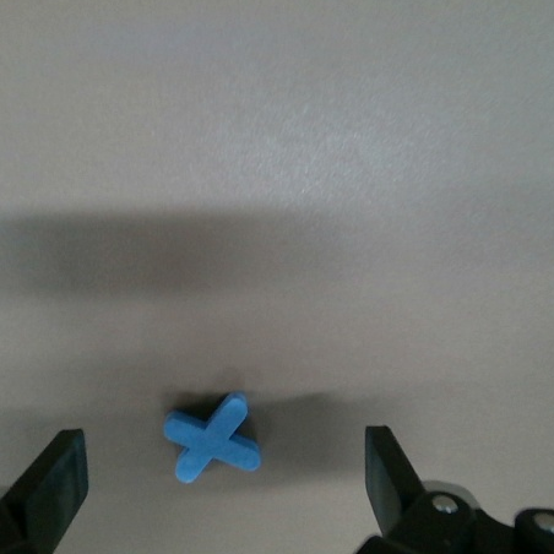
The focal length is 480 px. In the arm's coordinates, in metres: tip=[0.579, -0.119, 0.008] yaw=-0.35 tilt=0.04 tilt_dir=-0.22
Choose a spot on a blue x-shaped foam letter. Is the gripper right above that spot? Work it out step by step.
Blue x-shaped foam letter: pixel (211, 438)
Where the gripper would land: (226, 422)
Error right in the image ≈ -0.005 m
Error up in the image ≈ -0.006 m
Image right, in the arm's axes = (cos(yaw), sin(yaw)) = (cos(-0.35), sin(-0.35)) = (0.939, -0.343)
Image up, in the arm's axes = (-sin(yaw), cos(yaw)) = (0.343, 0.939)
Move = error right × image right + error up × image up = -0.005 × (0.939, -0.343) + (-0.006) × (0.343, 0.939) = (-0.007, -0.004) m
Target = tip + move = (0.579, -0.119) + (-0.007, -0.004) = (0.572, -0.123) m
Length of the move = √((-0.007)² + (-0.004)²) = 0.008 m
Lined up (within 0.02 m)? 0.008 < 0.02, so yes
